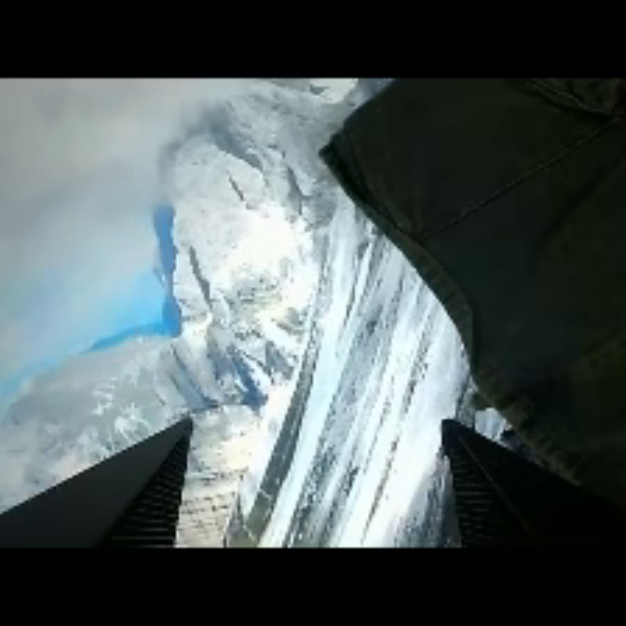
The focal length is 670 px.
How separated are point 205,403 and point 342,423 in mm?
108

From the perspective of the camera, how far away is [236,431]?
0.501 meters

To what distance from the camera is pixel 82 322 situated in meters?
0.553

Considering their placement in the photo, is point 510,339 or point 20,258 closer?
point 510,339

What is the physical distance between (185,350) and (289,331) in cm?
8.6

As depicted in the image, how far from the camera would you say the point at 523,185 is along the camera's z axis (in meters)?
0.417

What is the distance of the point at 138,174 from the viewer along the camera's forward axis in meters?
0.544

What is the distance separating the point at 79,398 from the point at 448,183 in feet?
1.094

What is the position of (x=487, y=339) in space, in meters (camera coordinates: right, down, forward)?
(0.122, 0.010, 0.420)

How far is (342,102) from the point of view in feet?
1.608

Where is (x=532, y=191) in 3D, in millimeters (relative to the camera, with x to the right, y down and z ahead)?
(149, -82, 415)

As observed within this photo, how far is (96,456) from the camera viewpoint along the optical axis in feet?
1.767

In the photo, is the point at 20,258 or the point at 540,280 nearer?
the point at 540,280

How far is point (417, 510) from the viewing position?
451mm

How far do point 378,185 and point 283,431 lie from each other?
18.7 centimetres

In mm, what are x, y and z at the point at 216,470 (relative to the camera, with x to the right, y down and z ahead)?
(-56, 110, 503)

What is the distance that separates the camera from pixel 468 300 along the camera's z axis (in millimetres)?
426

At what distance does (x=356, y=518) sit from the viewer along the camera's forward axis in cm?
46.4

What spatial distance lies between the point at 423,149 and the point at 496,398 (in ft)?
0.549

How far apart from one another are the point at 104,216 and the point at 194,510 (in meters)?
0.247
